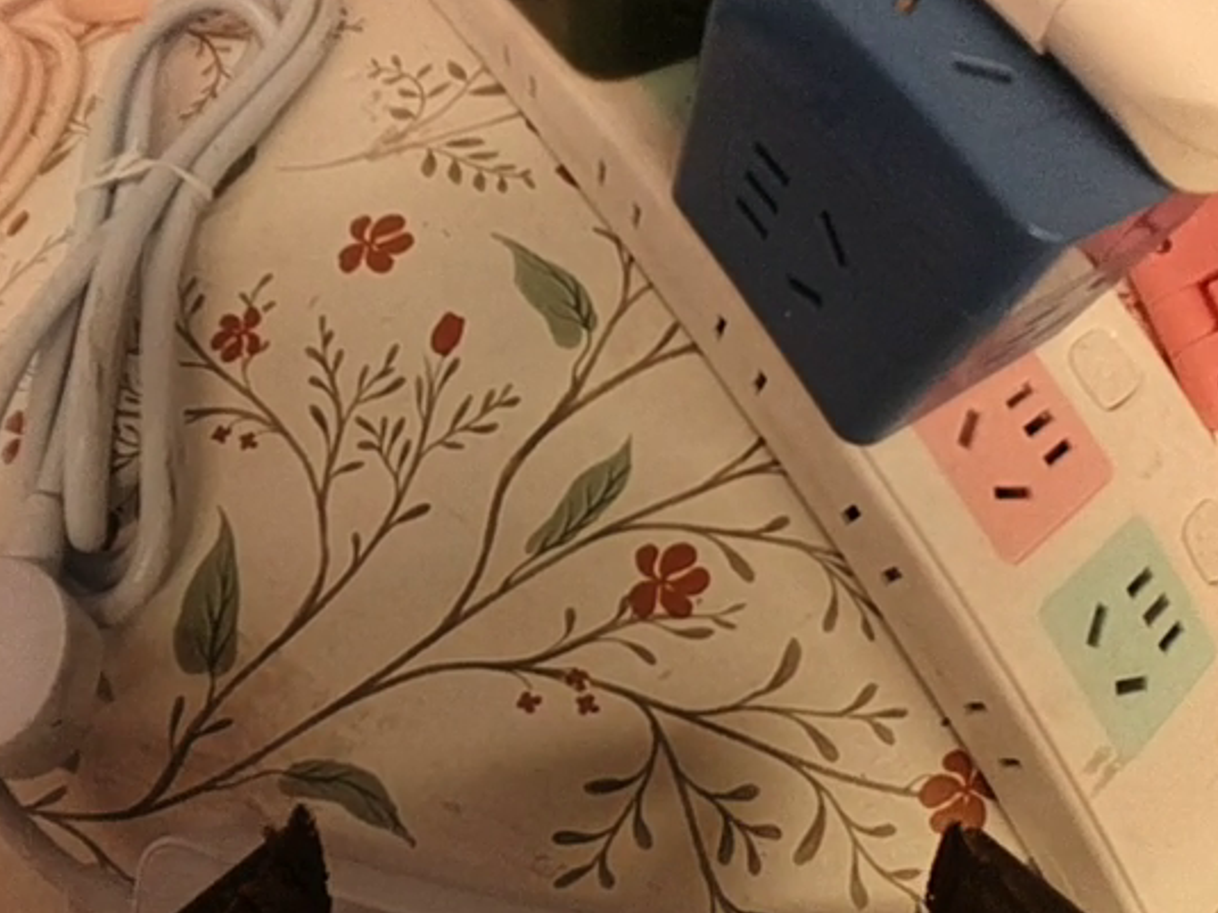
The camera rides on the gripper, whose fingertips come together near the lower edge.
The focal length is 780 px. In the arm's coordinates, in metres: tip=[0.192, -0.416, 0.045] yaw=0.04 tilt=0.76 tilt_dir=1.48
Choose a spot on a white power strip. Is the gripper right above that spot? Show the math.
White power strip: at (1139, 823)
Spot straight below the gripper: (606, 840)
Error right in the image ~ 0.090 m
Error up in the image ~ -0.004 m
Image right, in the arm's axes = (cos(yaw), sin(yaw)) = (cos(0.04), sin(0.04)) = (0.999, 0.040)
Image up, in the arm's axes = (-sin(yaw), cos(yaw)) = (-0.040, 0.999)
Move = error right * image right + error up * image up = 0.090 * (0.999, 0.040) + (-0.004) * (-0.040, 0.999) = (0.090, 0.000) m
Goal = tip + move = (0.192, -0.416) + (0.090, 0.000) = (0.282, -0.416) m
Distance to move = sqrt(0.090**2 + 0.000**2) = 0.090 m
Lined up (within 0.02 m)? 0.090 >= 0.02, so no
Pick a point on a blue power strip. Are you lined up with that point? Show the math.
Blue power strip: at (891, 167)
Spot straight below the gripper: (606, 840)
Error right in the image ~ 0.024 m
Error up in the image ~ 0.079 m
Image right, in the arm's axes = (cos(yaw), sin(yaw)) = (cos(0.04), sin(0.04)) = (0.999, 0.040)
Image up, in the arm's axes = (-sin(yaw), cos(yaw)) = (-0.040, 0.999)
Move = error right * image right + error up * image up = 0.024 * (0.999, 0.040) + 0.079 * (-0.040, 0.999) = (0.021, 0.080) m
Goal = tip + move = (0.192, -0.416) + (0.021, 0.080) = (0.213, -0.336) m
Distance to move = sqrt(0.021**2 + 0.080**2) = 0.083 m
Lined up (within 0.02 m)? 0.083 >= 0.02, so no
